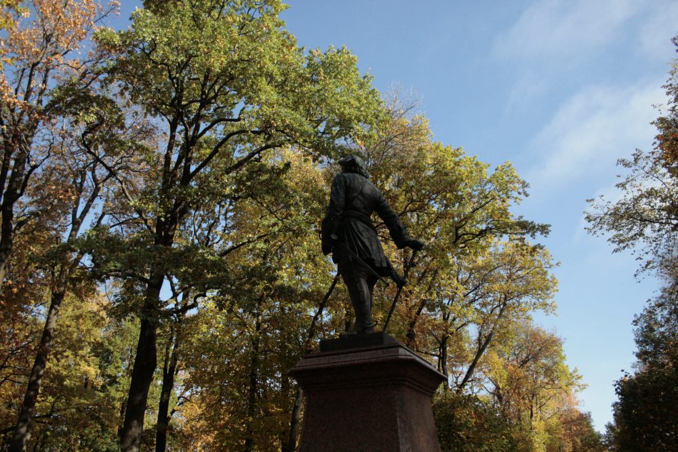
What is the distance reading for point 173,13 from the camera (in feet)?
43.5

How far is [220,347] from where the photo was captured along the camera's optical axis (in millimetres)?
16844

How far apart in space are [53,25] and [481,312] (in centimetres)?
1789

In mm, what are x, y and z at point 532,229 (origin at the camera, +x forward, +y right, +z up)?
(16766, 6325, -111)

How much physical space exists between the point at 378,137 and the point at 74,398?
15195 mm

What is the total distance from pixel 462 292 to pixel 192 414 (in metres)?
16.4

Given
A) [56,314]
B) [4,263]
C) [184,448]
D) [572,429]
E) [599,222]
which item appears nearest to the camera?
[4,263]

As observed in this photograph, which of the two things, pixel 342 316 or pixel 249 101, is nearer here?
pixel 249 101

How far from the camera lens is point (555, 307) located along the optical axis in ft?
78.5

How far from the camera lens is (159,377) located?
82.1 ft

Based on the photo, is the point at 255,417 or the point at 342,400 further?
the point at 255,417

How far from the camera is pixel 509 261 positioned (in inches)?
912

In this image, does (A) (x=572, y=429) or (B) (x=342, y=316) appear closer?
(B) (x=342, y=316)

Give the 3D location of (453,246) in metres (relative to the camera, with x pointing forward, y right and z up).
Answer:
(16.91, 3.79, -0.67)

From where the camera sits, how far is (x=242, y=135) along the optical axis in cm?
1555

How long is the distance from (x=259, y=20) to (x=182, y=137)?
4309 mm

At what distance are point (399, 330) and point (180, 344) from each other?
26.4 feet

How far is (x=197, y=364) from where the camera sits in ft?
56.7

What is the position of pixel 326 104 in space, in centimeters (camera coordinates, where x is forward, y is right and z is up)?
(1497, -37, 356)

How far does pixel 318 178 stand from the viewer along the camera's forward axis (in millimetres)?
20953

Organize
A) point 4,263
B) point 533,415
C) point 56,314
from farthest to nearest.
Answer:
1. point 533,415
2. point 56,314
3. point 4,263

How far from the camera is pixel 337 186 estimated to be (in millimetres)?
6270

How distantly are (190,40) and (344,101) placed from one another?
4.62 metres
